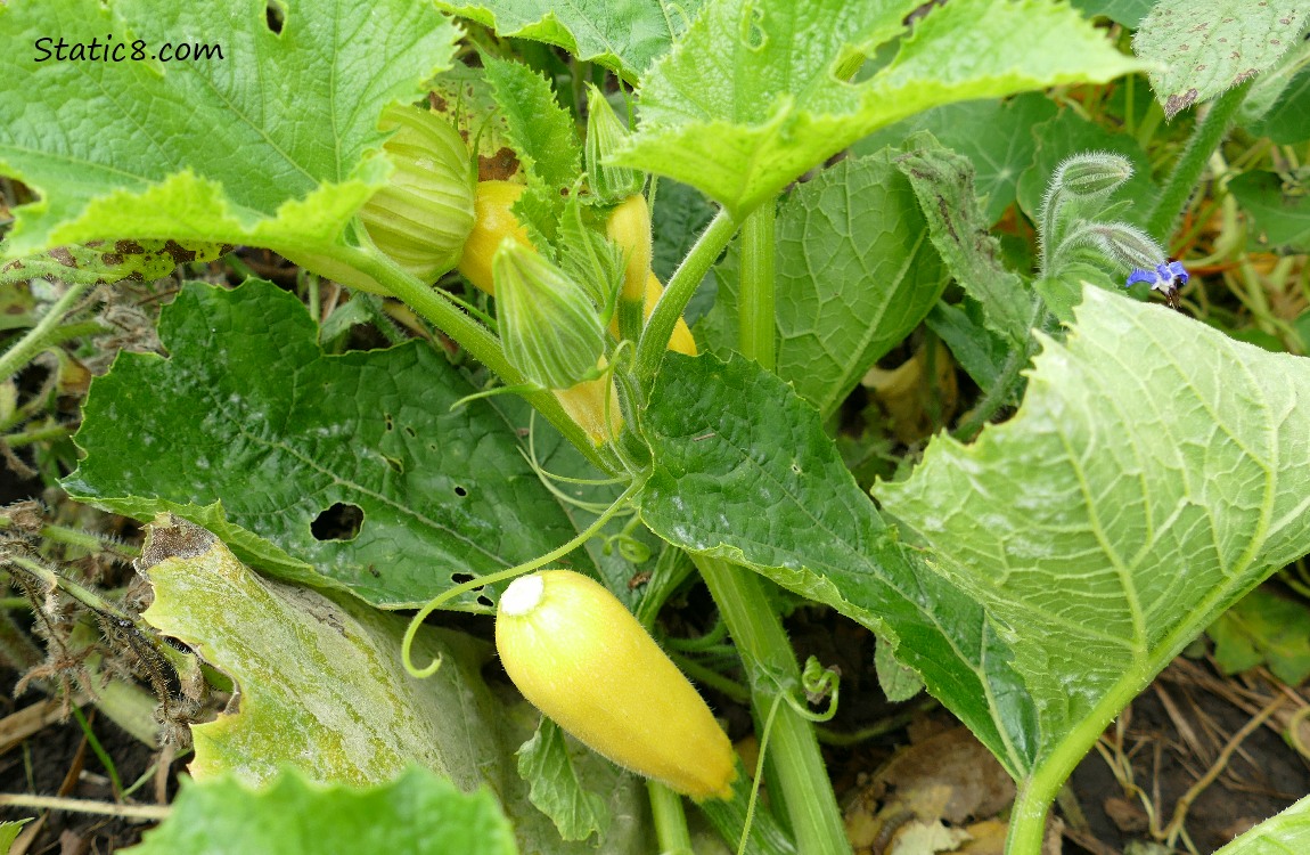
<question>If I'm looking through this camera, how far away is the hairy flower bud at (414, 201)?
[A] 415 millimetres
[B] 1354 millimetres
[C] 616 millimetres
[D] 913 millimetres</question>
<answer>C</answer>
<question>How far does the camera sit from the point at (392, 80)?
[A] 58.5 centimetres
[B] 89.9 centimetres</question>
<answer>A</answer>
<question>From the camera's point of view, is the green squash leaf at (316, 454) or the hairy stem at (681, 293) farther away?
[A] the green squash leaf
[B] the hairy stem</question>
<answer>A</answer>
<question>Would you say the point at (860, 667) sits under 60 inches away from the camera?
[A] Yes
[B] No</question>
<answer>A</answer>
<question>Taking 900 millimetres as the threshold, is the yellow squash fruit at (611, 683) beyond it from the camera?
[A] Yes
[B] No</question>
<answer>B</answer>
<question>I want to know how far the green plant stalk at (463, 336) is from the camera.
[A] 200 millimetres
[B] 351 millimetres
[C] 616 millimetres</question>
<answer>C</answer>
